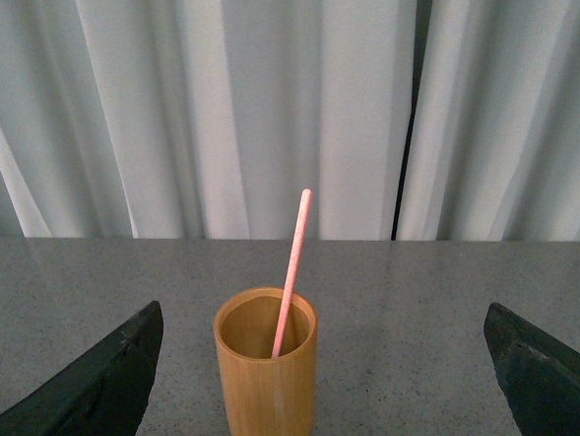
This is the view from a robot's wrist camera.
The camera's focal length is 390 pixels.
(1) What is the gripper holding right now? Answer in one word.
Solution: Nothing
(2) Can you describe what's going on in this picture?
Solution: A tan, cup-like container stands on a dark grey surface with a thin pink stick leaning inside it. Pale grey curtains or folded panels hang behind, and dark gripper fingers reach in from the left and right edges.
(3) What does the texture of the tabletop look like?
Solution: Faintly speckled and mottled
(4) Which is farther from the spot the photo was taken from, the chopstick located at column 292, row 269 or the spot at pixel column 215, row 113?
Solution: the spot at pixel column 215, row 113
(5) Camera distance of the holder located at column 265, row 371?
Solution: 275 millimetres
